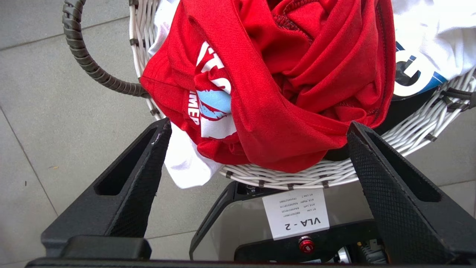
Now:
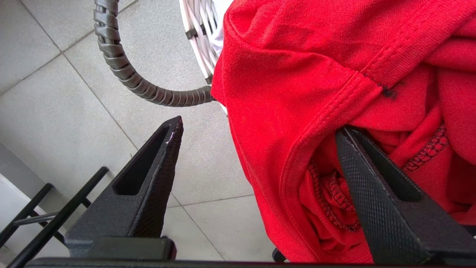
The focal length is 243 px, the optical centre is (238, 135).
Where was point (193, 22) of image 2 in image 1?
[137, 35]
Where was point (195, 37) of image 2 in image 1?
[136, 46]
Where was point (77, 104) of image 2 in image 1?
out of view
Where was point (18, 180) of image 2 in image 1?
out of view
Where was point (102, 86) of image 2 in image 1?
[15, 99]
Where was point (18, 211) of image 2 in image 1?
out of view
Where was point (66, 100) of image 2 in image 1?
out of view
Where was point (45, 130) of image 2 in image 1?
out of view
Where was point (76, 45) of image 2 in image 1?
out of view
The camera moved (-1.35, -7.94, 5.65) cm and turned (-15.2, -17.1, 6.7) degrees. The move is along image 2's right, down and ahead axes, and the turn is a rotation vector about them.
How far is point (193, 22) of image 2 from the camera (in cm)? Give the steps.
Match in image 1: (137, 35)
Lens distortion: small
Corrected for the turn = (137, 35) rotated by (15.2, 17.1, -6.7) degrees = (191, -28)
Shift in y = -28 - 22 = -50 px
Pixels from centre = -28 - 135 = -163 px
Depth = (focal length * move down - pixels from centre * move ahead) / shift = (243 * (-7.94) - (-163) * 5.65) / (-50) = (-1929.42 - (-920.95)) / (-50) = -1008.47 / (-50) = 20.2 cm
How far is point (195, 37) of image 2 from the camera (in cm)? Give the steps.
Match in image 1: (136, 46)
Lens distortion: small
Corrected for the turn = (136, 46) rotated by (15.2, 17.1, -6.7) degrees = (193, -15)
Shift in y = -15 - 37 = -52 px
Pixels from centre = -15 - 135 = -150 px
Depth = (focal length * move down - pixels from centre * move ahead) / shift = (243 * (-7.94) - (-150) * 5.65) / (-52) = (-1929.42 - (-847.5)) / (-52) = -1081.92 / (-52) = 20.8 cm
